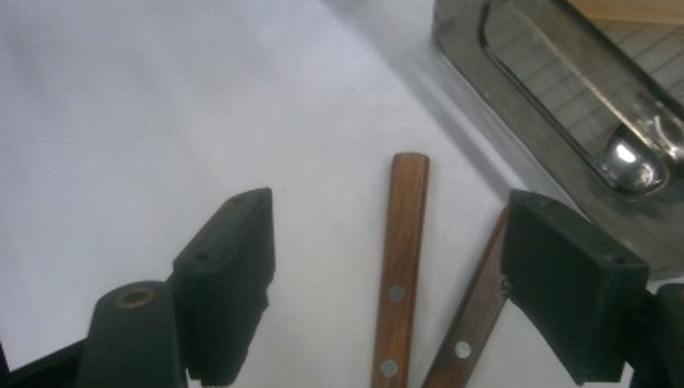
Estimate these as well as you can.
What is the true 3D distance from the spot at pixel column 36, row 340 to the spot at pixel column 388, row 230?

16.4 cm

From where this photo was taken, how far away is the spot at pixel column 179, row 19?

22.8 cm

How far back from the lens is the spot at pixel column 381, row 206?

18.2 cm

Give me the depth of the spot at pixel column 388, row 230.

16.9 cm

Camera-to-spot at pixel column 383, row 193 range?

18.4 cm

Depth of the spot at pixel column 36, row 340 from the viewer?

18.4 cm

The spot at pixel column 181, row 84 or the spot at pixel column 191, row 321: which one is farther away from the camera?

The spot at pixel column 181, row 84

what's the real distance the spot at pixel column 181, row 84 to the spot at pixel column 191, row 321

17.6 cm

